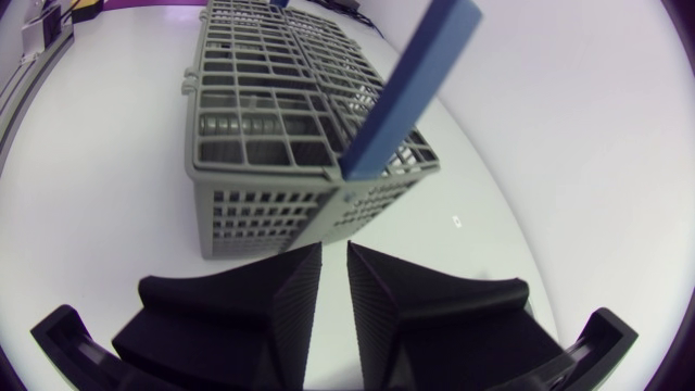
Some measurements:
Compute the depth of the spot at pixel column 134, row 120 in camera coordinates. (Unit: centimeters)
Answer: 19.2 centimeters.
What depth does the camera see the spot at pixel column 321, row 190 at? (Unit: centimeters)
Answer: 11.2 centimeters.
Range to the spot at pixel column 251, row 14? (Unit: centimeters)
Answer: 17.2 centimeters.
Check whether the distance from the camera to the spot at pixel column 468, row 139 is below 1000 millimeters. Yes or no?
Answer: Yes.
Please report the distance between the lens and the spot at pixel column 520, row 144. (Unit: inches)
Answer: 18.0 inches.
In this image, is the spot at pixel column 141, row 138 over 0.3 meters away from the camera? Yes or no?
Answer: No.
